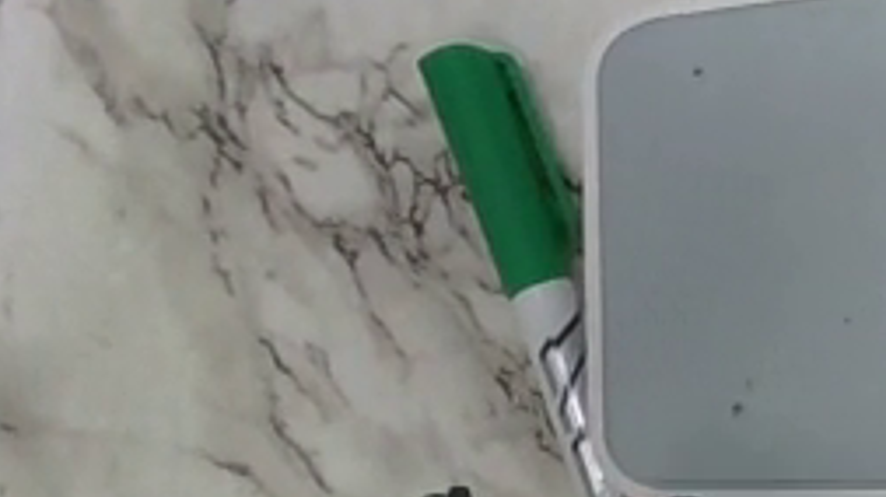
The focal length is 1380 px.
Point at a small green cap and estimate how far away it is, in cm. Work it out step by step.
Pixel: (492, 127)
Edges: (464, 46), (554, 278)
Apparent span = sqrt((554 - 464)^2 + (278 - 46)^2) = 249 px
Real span: about 3.9 cm
Distance from the camera = focal length * real span / apparent span = 1380 * 3.9 / 249 = 21.6 cm
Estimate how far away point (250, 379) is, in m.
0.237
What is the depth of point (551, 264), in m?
0.209
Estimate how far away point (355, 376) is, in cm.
23.0
